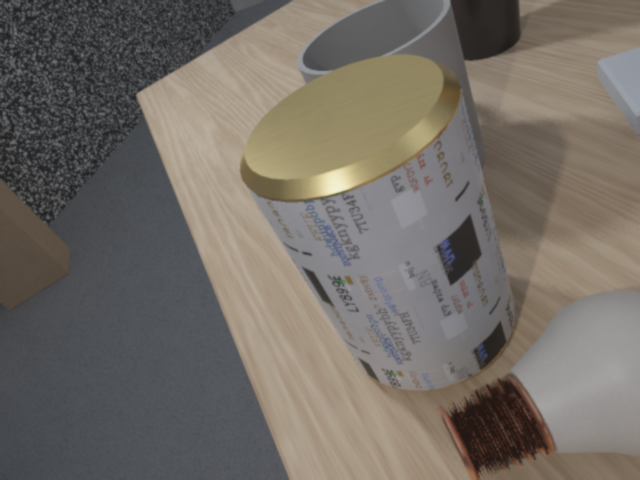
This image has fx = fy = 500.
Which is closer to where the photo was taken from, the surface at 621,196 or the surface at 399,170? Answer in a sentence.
The surface at 399,170 is closest.
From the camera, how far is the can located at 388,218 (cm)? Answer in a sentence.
The can located at 388,218 sits about 13.7 cm away.
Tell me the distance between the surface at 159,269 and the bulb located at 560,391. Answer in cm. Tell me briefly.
152.2 cm
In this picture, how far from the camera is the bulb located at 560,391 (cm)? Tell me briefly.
Roughly 13.9 cm.
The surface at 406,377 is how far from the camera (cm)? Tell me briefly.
18.9 cm or so.
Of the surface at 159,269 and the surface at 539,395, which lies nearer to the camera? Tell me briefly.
The surface at 539,395, I think.
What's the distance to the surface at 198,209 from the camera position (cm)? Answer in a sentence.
I'd say 38.3 cm.
